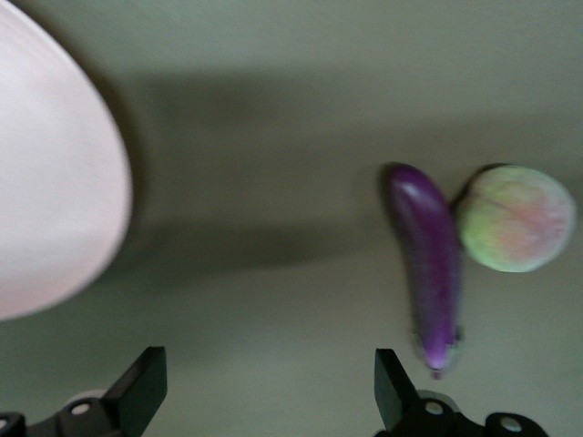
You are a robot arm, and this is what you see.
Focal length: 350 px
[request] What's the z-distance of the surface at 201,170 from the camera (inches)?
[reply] 9.1
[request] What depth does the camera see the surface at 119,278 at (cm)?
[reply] 25.2
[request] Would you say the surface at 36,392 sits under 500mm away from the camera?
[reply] Yes.
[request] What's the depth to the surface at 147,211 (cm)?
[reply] 23.5
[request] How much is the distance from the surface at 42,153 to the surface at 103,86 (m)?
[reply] 0.052
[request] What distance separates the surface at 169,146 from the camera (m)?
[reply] 0.220
